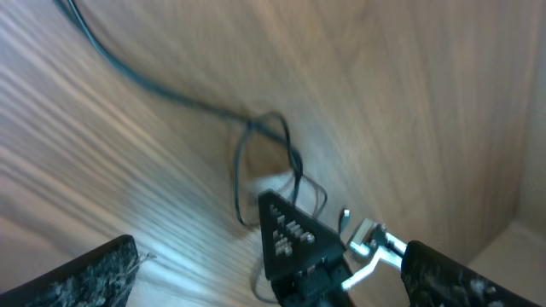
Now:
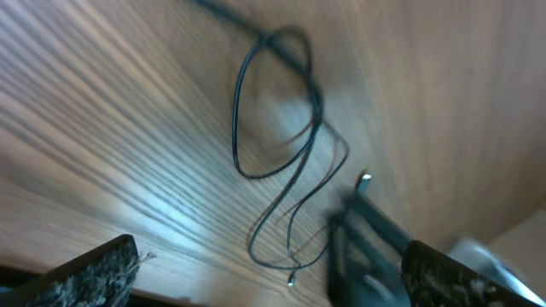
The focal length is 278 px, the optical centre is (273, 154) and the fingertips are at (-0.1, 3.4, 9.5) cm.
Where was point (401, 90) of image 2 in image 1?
[362, 141]
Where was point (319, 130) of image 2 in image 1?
[301, 181]
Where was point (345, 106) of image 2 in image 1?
[320, 160]
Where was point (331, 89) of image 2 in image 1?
[306, 150]
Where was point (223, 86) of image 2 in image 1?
[224, 160]
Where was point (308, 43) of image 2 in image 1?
[284, 121]
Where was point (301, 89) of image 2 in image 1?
[284, 155]
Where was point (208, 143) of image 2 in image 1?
[215, 203]
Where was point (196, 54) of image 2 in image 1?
[203, 140]
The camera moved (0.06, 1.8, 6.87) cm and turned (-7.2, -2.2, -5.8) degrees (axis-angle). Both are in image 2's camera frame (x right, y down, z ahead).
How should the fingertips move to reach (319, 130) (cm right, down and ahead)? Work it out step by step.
In image 1: (301, 181)
Lens distortion: small
With the camera's turn undone = (301, 181) rotated by (7.2, 2.2, 5.8) degrees = (311, 149)
Disparity in y = 149 - 130 = 19 px
Pixels from centre = 149 - 154 = -5 px
Depth = (focal length * move down - pixels from centre * move ahead) / disparity = (278 * 1.8 - (-5) * 6.87) / 19 = (500.4 - (-34.35)) / 19 = 534.75 / 19 = 28.1 cm
Right of the camera = (x - centre x) * depth / focal length = (319 - 273) * 28.1 / 278 = 4.6 cm
Down from the camera = (y - centre y) * depth / focal length = (130 - 154) * 28.1 / 278 = -2.4 cm
Offset = (right, down, depth) - fingertips = (4.6, -2.4, 28.1) - (-0.1, 3.4, 9.5) = (4.7, -5.8, 18.6) cm
Would the fingertips close on that exact spot? no
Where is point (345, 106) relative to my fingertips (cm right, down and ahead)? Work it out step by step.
In image 1: (320, 160)
Lens distortion: small
With the camera's turn undone = (320, 160) rotated by (7.2, 2.2, 5.8) degrees = (332, 130)
Disparity in y = 130 - 106 = 24 px
Pixels from centre = 130 - 154 = -24 px
Depth = (focal length * move down - pixels from centre * move ahead) / disparity = (278 * 1.8 - (-24) * 6.87) / 24 = (500.4 - (-164.88)) / 24 = 665.28 / 24 = 27.7 cm
Right of the camera = (x - centre x) * depth / focal length = (345 - 273) * 27.7 / 278 = 7.2 cm
Down from the camera = (y - centre y) * depth / focal length = (106 - 154) * 27.7 / 278 = -4.8 cm
Offset = (right, down, depth) - fingertips = (7.2, -4.8, 27.7) - (-0.1, 3.4, 9.5) = (7.3, -8.2, 18.2) cm
Would the fingertips close on that exact spot? no
